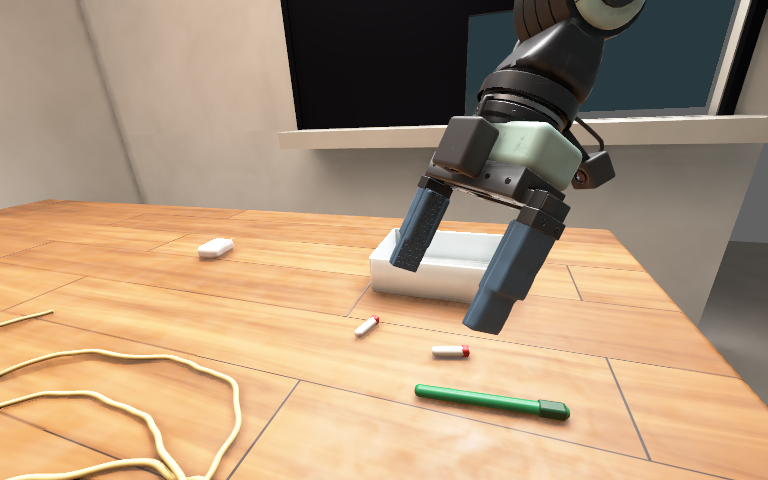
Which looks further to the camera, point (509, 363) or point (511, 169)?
point (509, 363)

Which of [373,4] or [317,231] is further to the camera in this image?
[373,4]

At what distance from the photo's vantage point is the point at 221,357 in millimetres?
391

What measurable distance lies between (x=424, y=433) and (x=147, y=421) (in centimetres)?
25.6

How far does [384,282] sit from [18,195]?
2.153 meters

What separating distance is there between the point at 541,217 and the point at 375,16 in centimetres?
147.7

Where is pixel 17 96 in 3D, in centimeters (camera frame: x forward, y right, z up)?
(159.8, -178.5, 69.9)

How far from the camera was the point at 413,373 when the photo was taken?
0.354 meters

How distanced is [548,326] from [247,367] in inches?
14.54

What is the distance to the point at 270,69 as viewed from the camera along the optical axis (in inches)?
63.08

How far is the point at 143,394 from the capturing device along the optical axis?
0.343m

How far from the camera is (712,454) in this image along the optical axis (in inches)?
10.21

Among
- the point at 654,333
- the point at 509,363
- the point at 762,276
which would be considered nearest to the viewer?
the point at 509,363

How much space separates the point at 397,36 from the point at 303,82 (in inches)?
19.09

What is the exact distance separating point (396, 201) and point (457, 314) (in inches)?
48.49

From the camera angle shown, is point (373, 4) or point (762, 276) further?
point (762, 276)

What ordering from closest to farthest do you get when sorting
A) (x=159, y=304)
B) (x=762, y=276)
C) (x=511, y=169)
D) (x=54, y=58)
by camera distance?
1. (x=511, y=169)
2. (x=159, y=304)
3. (x=54, y=58)
4. (x=762, y=276)

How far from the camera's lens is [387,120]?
4.878 feet

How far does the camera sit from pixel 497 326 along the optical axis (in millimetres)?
215

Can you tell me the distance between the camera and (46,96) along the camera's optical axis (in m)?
1.700

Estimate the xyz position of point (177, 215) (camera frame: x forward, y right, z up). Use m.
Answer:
(0.994, -0.626, 0.074)

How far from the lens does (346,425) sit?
0.298m

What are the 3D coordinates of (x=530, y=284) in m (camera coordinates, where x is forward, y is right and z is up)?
(0.211, 0.094, -0.029)
